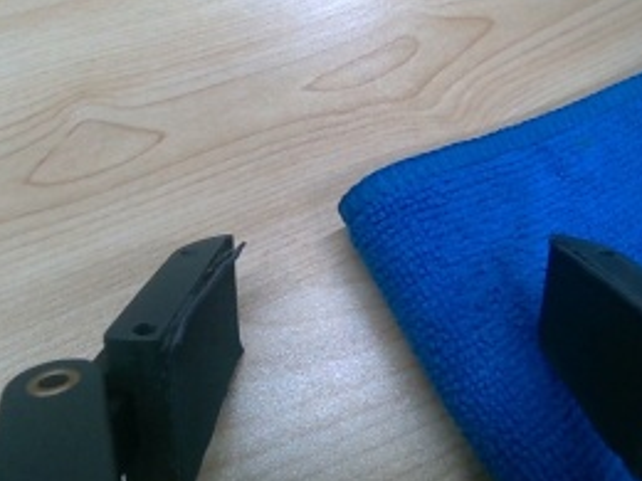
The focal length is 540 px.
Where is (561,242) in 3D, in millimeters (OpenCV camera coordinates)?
(40, 0, 89)

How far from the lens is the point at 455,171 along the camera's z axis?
0.105 meters

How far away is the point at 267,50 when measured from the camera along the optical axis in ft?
0.469

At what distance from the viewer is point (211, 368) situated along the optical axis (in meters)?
0.078

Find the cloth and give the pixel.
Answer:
(601,233)

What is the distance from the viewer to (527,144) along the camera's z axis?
0.382 ft

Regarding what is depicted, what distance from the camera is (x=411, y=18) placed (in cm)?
15.3

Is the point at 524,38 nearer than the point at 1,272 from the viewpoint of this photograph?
No

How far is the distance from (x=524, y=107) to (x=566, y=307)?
7.5cm

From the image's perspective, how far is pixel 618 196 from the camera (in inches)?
4.40

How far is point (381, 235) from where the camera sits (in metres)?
0.098

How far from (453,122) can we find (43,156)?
99mm

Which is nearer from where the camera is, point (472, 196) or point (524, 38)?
point (472, 196)

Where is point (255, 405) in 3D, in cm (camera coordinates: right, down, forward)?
(-1.2, 3.1, 10.2)

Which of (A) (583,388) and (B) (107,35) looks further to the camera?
(B) (107,35)

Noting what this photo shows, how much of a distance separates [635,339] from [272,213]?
0.249 ft

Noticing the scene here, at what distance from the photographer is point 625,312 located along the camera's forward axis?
0.235 feet

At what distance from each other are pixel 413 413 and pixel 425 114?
0.075 m
